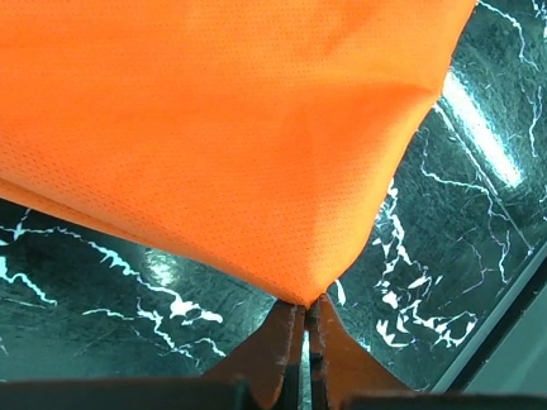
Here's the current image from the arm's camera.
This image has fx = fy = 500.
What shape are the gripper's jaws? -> Tapered, narrowing to a tip
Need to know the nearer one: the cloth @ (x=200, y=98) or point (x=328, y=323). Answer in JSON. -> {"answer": "point (x=328, y=323)"}
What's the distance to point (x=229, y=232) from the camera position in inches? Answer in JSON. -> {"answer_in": 5.4}
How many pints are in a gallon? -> There are 8 pints in a gallon.
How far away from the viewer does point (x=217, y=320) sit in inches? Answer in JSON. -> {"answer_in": 8.7}
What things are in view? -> Orange fabric, dark marbled surface, gripper jaws
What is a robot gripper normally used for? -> It is used for grasping and moving objects.
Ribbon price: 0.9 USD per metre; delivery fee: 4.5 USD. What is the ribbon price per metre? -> 0.9 USD
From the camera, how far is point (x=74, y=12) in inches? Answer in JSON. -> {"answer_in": 5.9}
